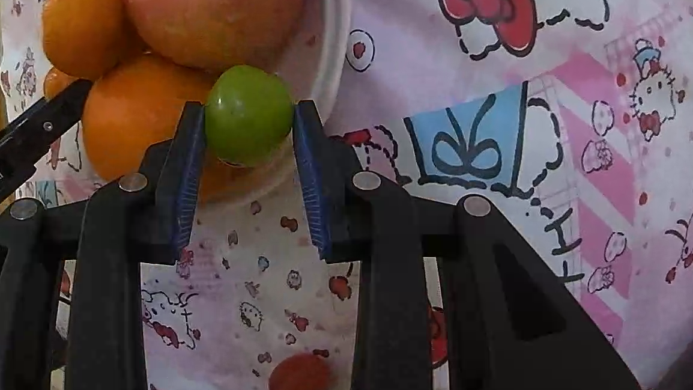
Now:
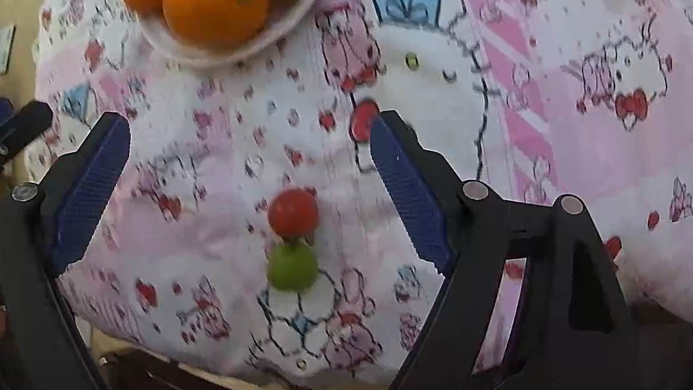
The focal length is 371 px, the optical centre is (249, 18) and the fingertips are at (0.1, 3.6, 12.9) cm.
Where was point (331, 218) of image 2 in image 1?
[347, 378]
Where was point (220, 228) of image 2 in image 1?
[222, 365]
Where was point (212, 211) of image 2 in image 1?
[212, 352]
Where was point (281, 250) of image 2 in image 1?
out of view
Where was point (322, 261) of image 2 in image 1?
out of view
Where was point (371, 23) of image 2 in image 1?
[407, 177]
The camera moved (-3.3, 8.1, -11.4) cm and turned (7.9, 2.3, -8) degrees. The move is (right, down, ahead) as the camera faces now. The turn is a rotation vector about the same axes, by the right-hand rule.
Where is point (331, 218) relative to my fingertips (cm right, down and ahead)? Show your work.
Match in image 1: (347, 378)
Lens distortion: too large to triangulate
Depth ≈ 20.4 cm
Right of the camera ≈ 5.1 cm
Down from the camera ≈ 12.5 cm
From the fingertips = (right, down, depth) - fingertips = (5.1, 12.5, 20.4) - (0.1, 3.6, 12.9) = (5.0, 8.9, 7.5) cm
Between the fingers? no
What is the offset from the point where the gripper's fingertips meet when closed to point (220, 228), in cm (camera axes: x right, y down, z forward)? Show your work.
Match in image 1: (222, 365)
Lens distortion: too large to triangulate
Depth ≈ 23.6 cm
Right of the camera ≈ -2.1 cm
Down from the camera ≈ 15.0 cm
From the fingertips = (right, down, depth) - fingertips = (-2.1, 15.0, 23.6) - (0.1, 3.6, 12.9) = (-2.2, 11.4, 10.7) cm
Between the fingers? no
